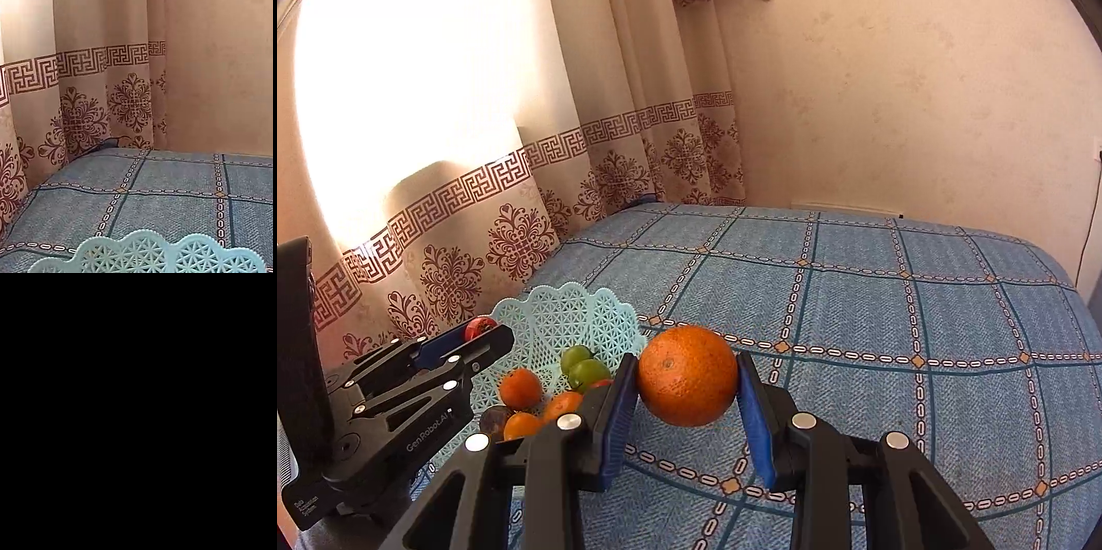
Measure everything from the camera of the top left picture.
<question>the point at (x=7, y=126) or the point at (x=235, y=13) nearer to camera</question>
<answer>the point at (x=7, y=126)</answer>
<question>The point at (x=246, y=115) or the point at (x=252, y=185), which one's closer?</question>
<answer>the point at (x=252, y=185)</answer>
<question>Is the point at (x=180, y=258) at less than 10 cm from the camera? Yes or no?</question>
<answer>no</answer>
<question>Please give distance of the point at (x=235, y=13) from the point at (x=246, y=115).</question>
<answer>around 37.0 cm</answer>
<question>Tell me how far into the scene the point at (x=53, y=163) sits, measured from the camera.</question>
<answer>around 49.1 cm</answer>
